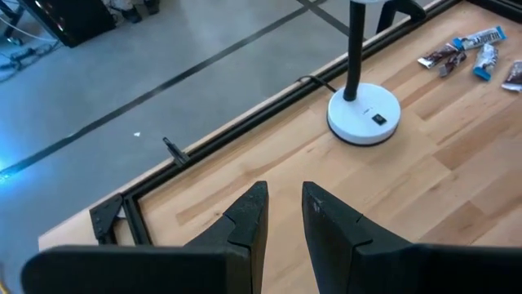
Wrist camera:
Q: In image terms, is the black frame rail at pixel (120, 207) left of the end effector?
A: yep
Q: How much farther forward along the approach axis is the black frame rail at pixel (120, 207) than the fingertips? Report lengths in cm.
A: approximately 30.4 cm
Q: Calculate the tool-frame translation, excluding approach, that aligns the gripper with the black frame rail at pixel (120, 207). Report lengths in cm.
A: left 26.3 cm, then down 19.9 cm
